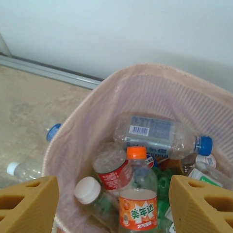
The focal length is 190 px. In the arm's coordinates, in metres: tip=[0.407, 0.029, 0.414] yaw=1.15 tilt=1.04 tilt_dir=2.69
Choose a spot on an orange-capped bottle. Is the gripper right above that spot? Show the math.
Orange-capped bottle: pixel (138, 193)
Going straight down, the gripper lands at: (106, 220)
Gap right in the image: about 0.043 m
Gap up in the image: about 0.030 m
Image right, in the arm's axes = (cos(yaw), sin(yaw)) = (cos(1.15), sin(1.15)) = (0.408, 0.913)
Image up, in the arm's axes = (-sin(yaw), cos(yaw)) = (-0.913, 0.408)
Move = gap right * image right + gap up * image up = 0.043 * (0.408, 0.913) + 0.030 * (-0.913, 0.408) = (-0.010, 0.051) m
Target = tip + move = (0.407, 0.029) + (-0.010, 0.051) = (0.397, 0.080) m
Length of the move = sqrt((-0.010)^2 + 0.051^2) = 0.052 m
Lined up (within 0.02 m)? 0.052 >= 0.02, so no
